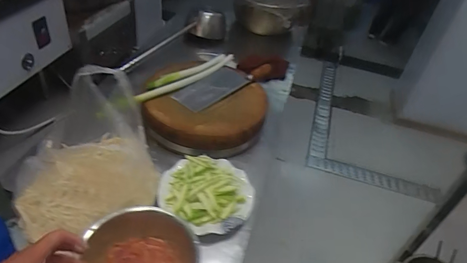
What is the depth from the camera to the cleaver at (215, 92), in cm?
109.0
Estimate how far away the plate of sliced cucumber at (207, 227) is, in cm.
82.7
